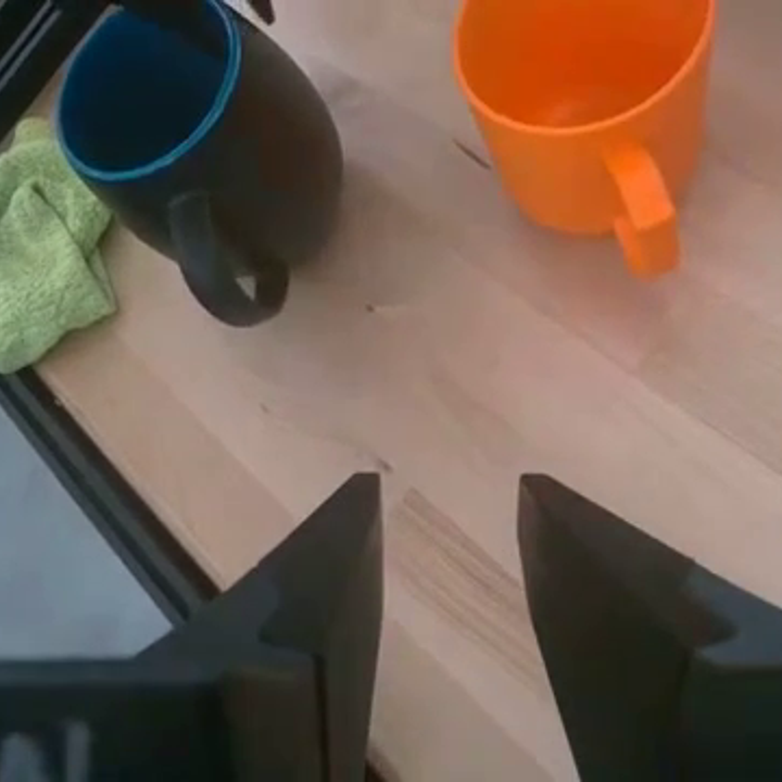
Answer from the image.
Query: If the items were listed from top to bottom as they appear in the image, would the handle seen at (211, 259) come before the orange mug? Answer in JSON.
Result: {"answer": "no"}
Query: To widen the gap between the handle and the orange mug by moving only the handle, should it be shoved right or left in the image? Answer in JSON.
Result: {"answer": "left"}
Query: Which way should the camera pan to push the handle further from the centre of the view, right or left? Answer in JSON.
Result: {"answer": "right"}
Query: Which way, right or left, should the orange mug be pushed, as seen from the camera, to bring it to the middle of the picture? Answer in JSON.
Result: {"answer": "left"}
